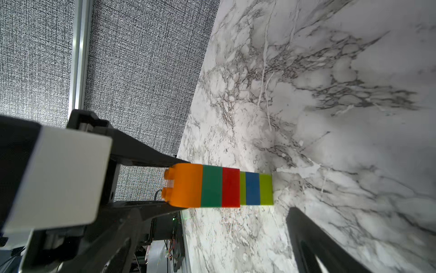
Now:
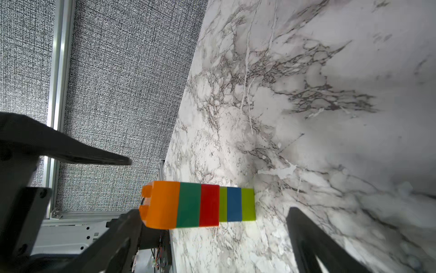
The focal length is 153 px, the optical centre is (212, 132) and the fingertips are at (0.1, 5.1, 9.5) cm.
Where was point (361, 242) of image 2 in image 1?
[396, 247]
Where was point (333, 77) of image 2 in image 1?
[366, 72]
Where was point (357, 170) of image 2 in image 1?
[393, 172]
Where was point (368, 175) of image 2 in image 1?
[406, 177]
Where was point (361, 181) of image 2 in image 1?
[397, 183]
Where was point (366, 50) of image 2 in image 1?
[406, 41]
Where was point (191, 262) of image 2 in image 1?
[205, 255]
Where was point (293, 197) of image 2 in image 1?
[316, 197]
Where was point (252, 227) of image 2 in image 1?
[270, 225]
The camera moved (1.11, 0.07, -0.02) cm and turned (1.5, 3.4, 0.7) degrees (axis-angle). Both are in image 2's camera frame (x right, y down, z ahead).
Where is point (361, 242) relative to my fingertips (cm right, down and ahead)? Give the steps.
Same point in image 1: (396, 247)
Lens distortion: small
Corrected for the turn = (396, 247) rotated by (-1.5, -3.4, -0.7) degrees = (380, 243)
Parallax in x = 380 - 361 = 19 px
Pixels from centre = 380 - 212 = 168 px
Depth = (focal length * move right - pixels from centre * move ahead) / parallax = (153 * 1.11 - 168 * (-0.02)) / 19 = (169.83 - (-3.36)) / 19 = 173.19 / 19 = 9.1 cm
Right of the camera ~ 8.9 cm
Down from the camera ~ 6.1 cm
Offset = (right, down, depth) - fingertips = (8.9, 6.1, 9.1) - (0.1, 5.1, 9.5) = (8.8, 1.0, -0.4) cm
Would the fingertips close on that exact spot? no
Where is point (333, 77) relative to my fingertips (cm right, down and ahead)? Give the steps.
Same point in image 1: (366, 72)
Lens distortion: small
Corrected for the turn = (366, 72) rotated by (-1.5, -3.4, -0.7) degrees = (347, 78)
Parallax in x = 347 - 333 = 14 px
Pixels from centre = 347 - 212 = 135 px
Depth = (focal length * move right - pixels from centre * move ahead) / parallax = (153 * 1.11 - 135 * (-0.02)) / 14 = (169.83 - (-2.7)) / 14 = 172.53 / 14 = 12.3 cm
Right of the camera ~ 9.8 cm
Down from the camera ~ -4.1 cm
Offset = (right, down, depth) - fingertips = (9.8, -4.1, 12.3) - (0.1, 5.1, 9.5) = (9.7, -9.2, 2.8) cm
Would the fingertips close on that exact spot? no
